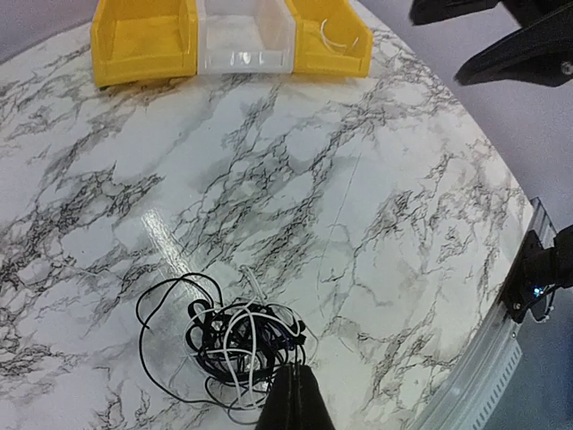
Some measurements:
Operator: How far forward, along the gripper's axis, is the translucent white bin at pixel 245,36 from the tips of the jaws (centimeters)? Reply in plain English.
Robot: Measured along the approach axis, the fingertips are short of the translucent white bin at pixel 245,36 by 40.7 centimeters.
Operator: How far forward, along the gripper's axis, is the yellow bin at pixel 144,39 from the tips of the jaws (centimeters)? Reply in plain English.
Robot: Measured along the approach axis, the fingertips are short of the yellow bin at pixel 144,39 by 34.5 centimeters.
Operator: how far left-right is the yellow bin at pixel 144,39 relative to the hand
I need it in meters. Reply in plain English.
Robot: The lateral shift required before the jaws line up with the yellow bin at pixel 144,39 is 0.207 meters to the left.
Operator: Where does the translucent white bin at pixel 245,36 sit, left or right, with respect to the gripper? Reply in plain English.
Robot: The lateral correction needed for the translucent white bin at pixel 245,36 is to the left.
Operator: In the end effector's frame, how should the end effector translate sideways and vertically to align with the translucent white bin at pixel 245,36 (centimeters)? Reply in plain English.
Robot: The alignment correction needed for the translucent white bin at pixel 245,36 in the gripper's own frame is 7.2 centimeters to the left and 17.5 centimeters up.
